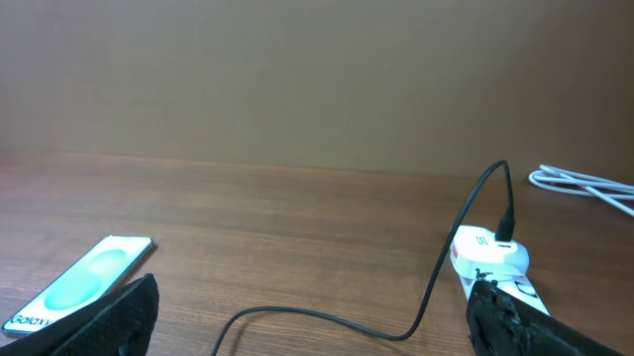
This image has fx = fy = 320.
the phone left-right offset from the jaws = 0.24 m left
fingers to the phone forward along the gripper's axis = 0.20 m
